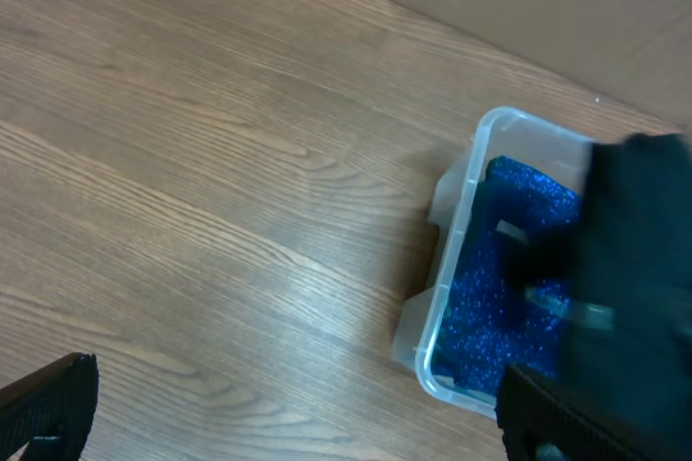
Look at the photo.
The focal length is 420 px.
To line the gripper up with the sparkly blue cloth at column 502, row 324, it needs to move 7.2 in right.
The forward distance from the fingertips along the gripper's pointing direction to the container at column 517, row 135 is 13.6 in.
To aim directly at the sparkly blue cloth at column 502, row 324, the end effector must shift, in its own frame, down.
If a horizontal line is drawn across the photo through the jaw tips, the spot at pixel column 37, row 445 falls below it.
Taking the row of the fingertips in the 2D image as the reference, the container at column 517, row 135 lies above it.
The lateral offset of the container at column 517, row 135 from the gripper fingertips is 8.8 in right.
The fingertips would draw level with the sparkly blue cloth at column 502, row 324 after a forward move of 8.7 in.
